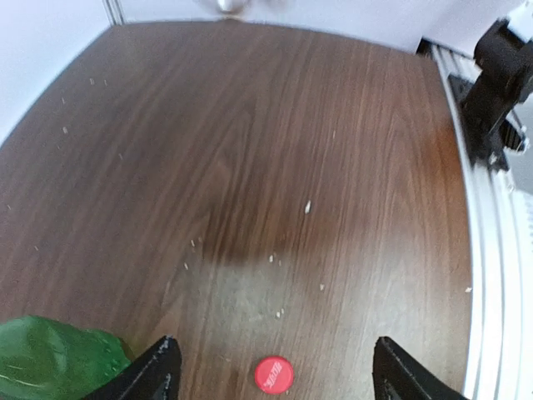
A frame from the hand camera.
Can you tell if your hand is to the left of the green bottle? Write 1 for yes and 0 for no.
0
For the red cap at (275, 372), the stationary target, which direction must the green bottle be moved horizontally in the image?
right
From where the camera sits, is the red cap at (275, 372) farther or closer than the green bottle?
farther
